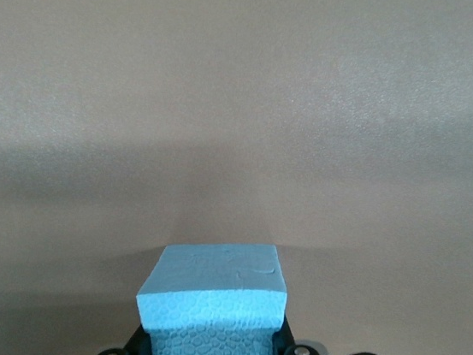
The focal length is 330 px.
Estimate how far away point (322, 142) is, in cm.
17.4
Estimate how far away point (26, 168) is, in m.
0.175
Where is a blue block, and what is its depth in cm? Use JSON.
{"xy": [212, 299], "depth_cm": 12.6}
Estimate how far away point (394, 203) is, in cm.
18.0
